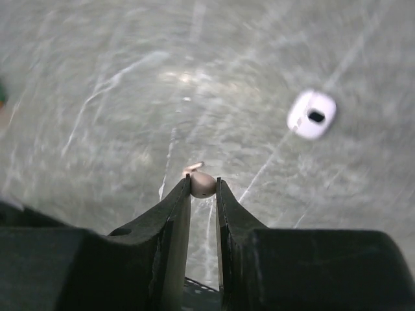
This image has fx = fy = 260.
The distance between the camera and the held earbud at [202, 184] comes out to 14.7 centimetres.
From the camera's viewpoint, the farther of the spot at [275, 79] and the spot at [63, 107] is the spot at [63, 107].
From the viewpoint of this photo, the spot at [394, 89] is 27.8 centimetres away.
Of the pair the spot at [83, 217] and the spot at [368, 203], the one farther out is the spot at [83, 217].
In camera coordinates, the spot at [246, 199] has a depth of 34.0 centimetres.
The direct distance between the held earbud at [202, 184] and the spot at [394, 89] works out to 26.0 centimetres.
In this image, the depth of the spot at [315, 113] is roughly 28.3 centimetres.
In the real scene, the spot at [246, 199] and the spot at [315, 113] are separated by 14.0 centimetres, point to point.
